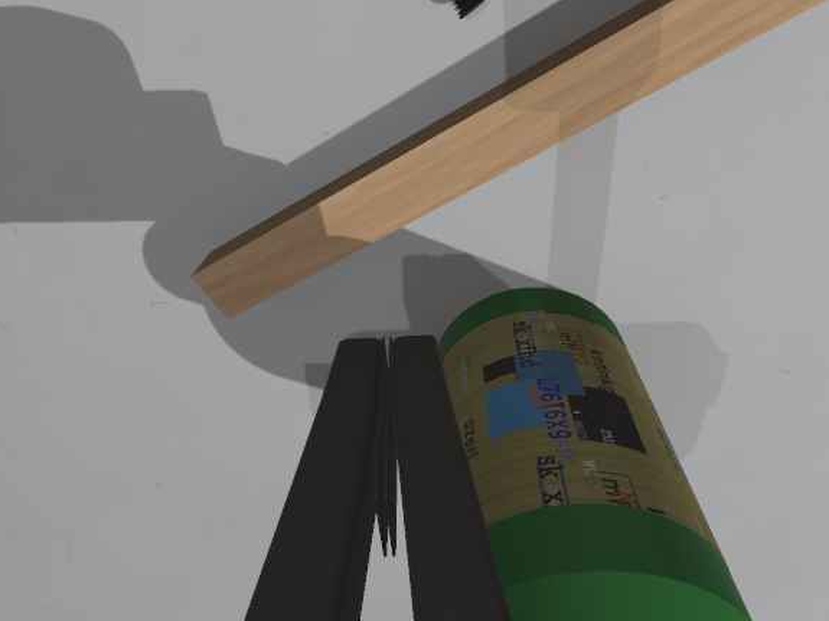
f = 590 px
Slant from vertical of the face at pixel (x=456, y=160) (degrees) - 90°
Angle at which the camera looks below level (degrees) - 58°
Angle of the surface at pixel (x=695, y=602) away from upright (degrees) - 36°
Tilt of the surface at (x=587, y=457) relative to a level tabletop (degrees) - 90°
